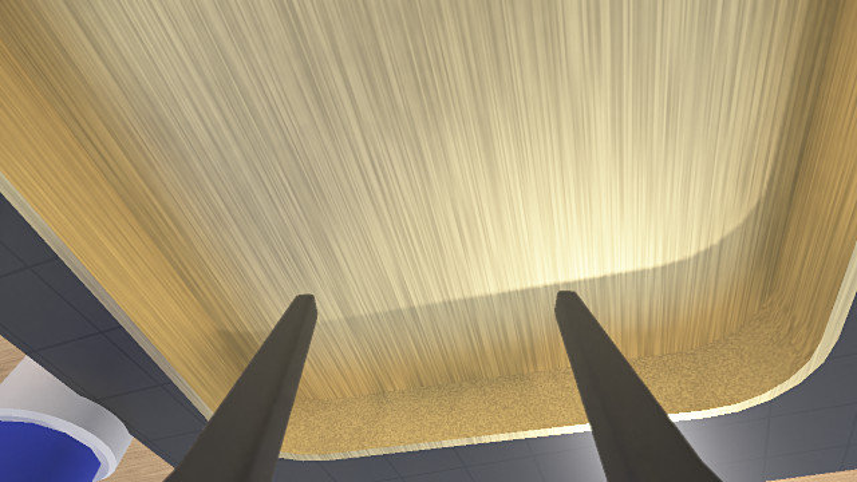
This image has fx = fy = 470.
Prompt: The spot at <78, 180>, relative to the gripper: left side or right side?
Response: Left

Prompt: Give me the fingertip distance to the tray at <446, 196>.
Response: 87 mm

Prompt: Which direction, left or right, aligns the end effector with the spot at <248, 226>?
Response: Left

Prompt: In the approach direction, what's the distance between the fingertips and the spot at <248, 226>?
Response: 89 mm

